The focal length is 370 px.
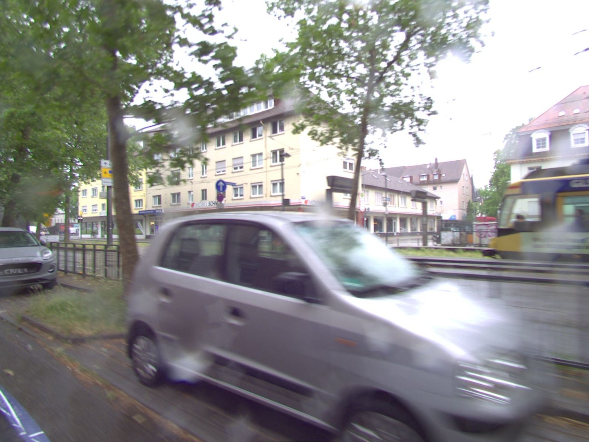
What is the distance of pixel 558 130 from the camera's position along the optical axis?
42290mm

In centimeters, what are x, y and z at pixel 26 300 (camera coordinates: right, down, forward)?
(-559, 162, 774)

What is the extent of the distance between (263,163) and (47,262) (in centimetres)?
2744

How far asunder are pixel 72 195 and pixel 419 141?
12.0 metres

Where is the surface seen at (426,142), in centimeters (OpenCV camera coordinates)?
(496, -284, 1370)

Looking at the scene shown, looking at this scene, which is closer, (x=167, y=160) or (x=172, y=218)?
(x=172, y=218)

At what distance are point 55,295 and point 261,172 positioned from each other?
27.7 metres

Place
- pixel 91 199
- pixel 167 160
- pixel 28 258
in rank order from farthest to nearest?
pixel 91 199, pixel 28 258, pixel 167 160

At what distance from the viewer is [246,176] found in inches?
1449

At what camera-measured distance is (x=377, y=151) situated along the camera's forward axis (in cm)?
1385

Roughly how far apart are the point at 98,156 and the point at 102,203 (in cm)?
2754

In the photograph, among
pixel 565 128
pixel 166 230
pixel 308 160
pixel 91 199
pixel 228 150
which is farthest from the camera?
pixel 91 199

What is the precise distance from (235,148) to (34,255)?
30362 millimetres

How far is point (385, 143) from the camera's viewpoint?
13.3 meters

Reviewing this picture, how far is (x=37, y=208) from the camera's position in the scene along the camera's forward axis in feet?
42.3

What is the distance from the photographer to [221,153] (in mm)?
39309

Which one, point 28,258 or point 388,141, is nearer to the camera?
point 28,258

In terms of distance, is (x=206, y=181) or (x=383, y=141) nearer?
(x=383, y=141)

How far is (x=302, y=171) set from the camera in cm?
3242

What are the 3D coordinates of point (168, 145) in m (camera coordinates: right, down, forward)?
(-2.40, -1.40, 7.03)

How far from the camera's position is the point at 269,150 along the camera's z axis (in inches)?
1364

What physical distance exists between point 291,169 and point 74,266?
2370 cm

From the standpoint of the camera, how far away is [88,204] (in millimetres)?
62506
